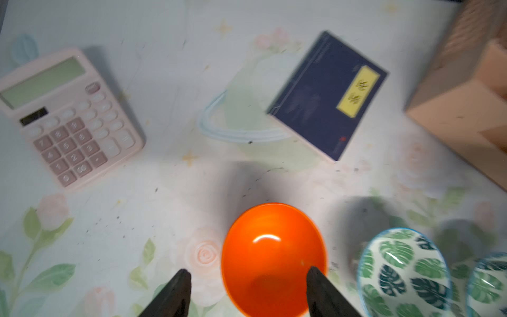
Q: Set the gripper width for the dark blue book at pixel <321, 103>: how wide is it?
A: 5.3 inches
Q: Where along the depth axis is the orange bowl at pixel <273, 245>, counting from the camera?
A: 9.7 inches
